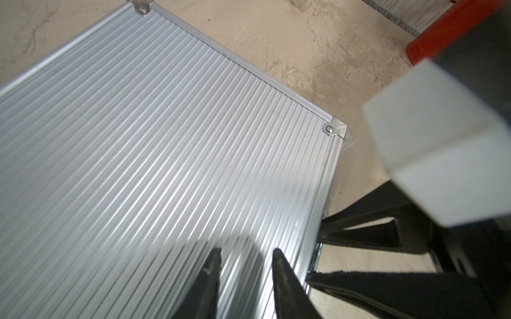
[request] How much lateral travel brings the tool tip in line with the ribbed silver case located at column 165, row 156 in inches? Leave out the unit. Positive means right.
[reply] -2.0
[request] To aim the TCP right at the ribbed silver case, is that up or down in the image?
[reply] up
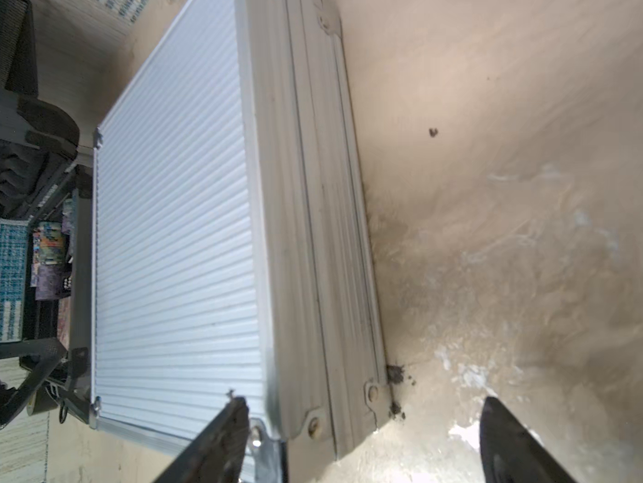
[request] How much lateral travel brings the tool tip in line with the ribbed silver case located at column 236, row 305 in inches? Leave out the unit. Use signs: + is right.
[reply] -2.1
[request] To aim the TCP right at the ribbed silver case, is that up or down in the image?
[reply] up
